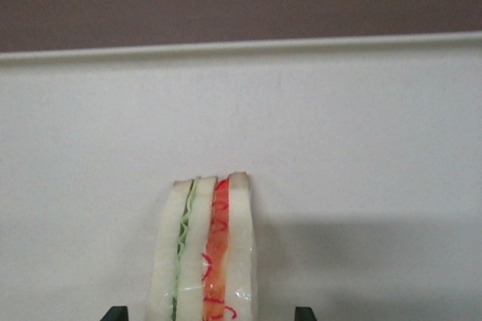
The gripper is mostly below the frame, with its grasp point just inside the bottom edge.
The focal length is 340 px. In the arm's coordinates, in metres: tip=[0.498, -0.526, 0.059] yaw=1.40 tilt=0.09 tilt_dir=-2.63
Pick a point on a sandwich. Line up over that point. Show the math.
Sandwich: at (206, 290)
Where the gripper would land: (214, 316)
Gap right in the image ≈ -0.001 m
Gap up in the image ≈ 0.017 m
Image right, in the arm's axes = (cos(yaw), sin(yaw)) = (cos(1.40), sin(1.40)) = (0.170, 0.985)
Image up, in the arm's axes = (-sin(yaw), cos(yaw)) = (-0.985, 0.170)
Move = gap right · image right + gap up · image up = -0.001 · (0.170, 0.985) + 0.017 · (-0.985, 0.170) = (-0.017, 0.002) m
Target = tip + move = (0.498, -0.526) + (-0.017, 0.002) = (0.481, -0.524) m
Length of the move = √((-0.017)² + 0.002²) = 0.017 m
Lined up before the move (within 0.02 m)? 0.017 < 0.02, so yes
